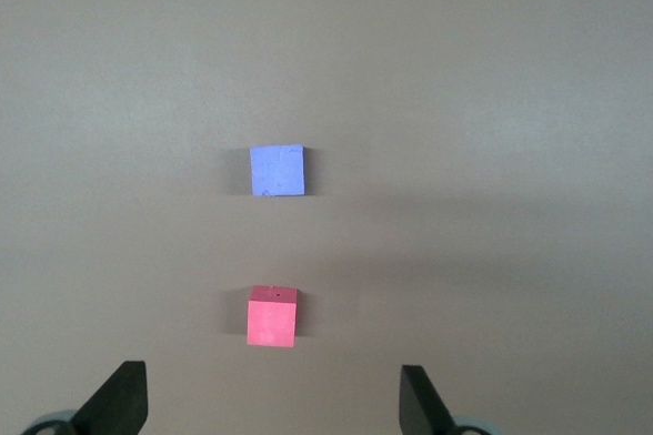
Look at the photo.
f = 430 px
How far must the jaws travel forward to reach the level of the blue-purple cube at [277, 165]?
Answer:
352 millimeters.
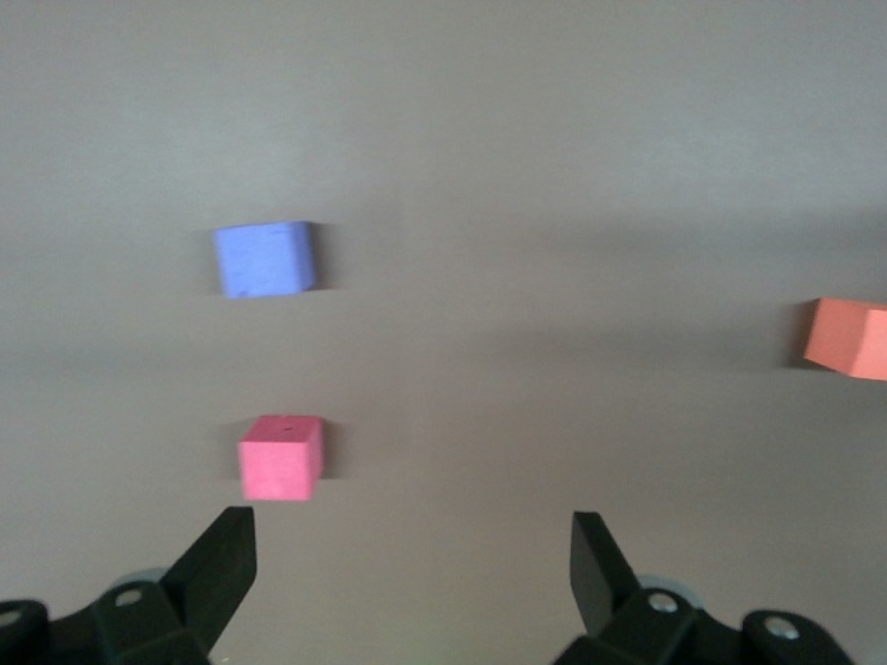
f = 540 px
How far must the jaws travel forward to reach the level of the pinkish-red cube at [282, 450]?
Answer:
317 millimeters.
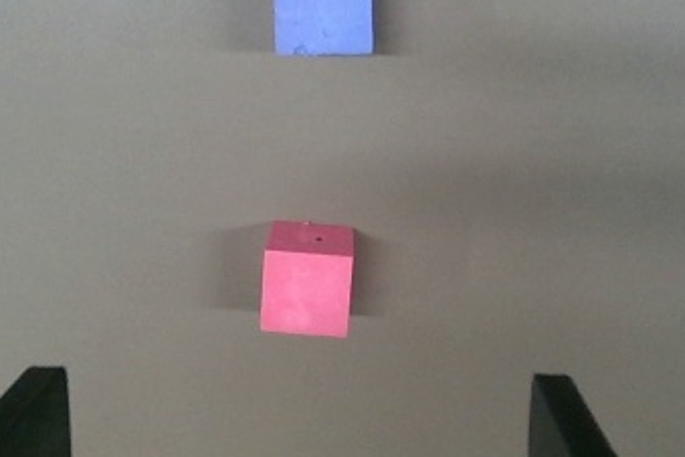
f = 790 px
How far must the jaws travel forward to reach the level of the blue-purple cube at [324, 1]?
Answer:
337 millimeters.
